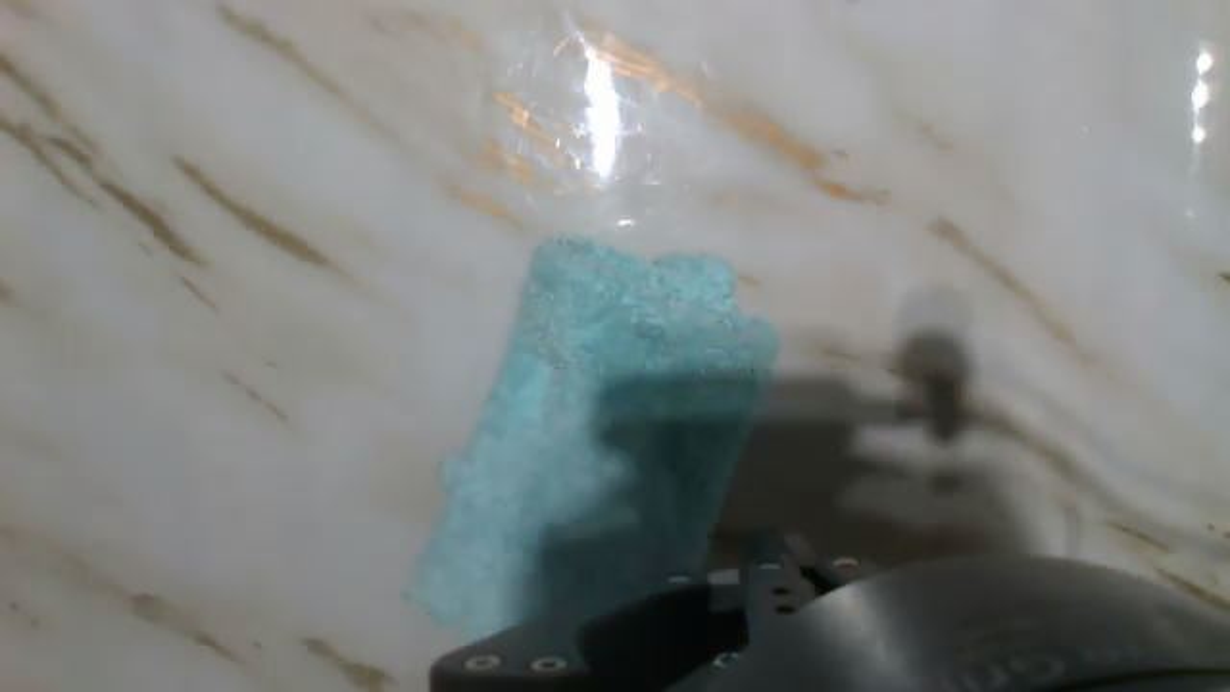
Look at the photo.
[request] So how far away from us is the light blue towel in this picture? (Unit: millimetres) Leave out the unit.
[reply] 342
